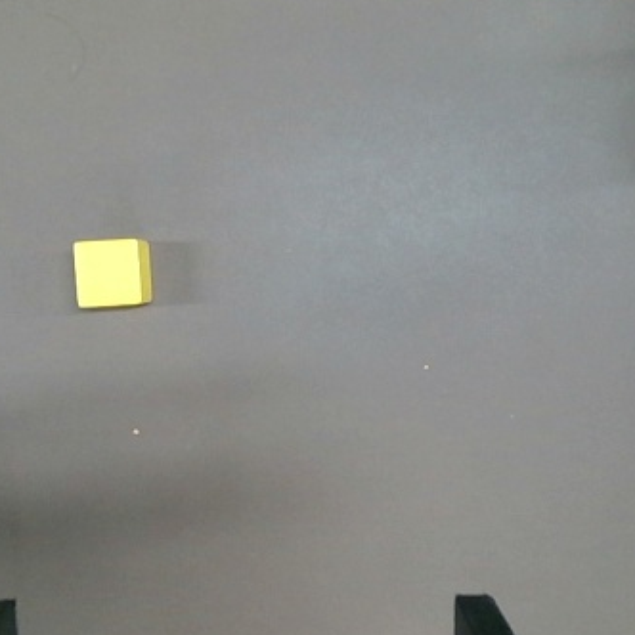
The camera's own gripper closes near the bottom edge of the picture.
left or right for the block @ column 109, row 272 left
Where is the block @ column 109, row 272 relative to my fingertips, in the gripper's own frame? 118 mm left, then 65 mm up, then 406 mm forward
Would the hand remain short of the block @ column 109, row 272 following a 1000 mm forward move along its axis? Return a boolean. False
